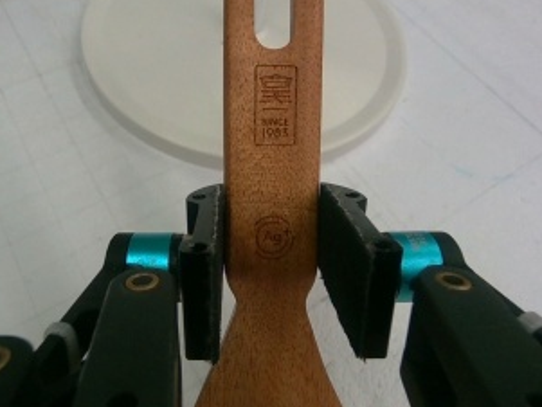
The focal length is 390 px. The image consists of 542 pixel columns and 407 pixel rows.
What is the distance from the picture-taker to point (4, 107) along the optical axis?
0.205m

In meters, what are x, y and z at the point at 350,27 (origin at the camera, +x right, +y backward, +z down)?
(0.051, -0.261, -0.115)

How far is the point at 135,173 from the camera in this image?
0.654 ft

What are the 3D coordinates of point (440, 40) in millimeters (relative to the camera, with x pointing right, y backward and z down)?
(119, -290, -116)

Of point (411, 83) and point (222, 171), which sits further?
point (411, 83)

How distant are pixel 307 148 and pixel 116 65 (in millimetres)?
170

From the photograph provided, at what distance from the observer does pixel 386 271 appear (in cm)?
7.4

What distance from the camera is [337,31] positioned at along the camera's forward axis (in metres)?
0.257

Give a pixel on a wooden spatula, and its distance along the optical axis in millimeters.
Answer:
[274,168], 94 millimeters

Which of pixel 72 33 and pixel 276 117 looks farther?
pixel 72 33

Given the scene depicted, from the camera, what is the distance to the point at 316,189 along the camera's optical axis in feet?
0.322

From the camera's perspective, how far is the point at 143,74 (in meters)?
0.217

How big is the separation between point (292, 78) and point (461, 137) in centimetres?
18.9

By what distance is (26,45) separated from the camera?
0.229m

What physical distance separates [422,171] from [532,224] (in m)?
0.062

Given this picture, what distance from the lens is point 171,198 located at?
7.71 inches

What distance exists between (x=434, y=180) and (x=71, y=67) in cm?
22.3

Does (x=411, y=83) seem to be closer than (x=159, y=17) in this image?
No
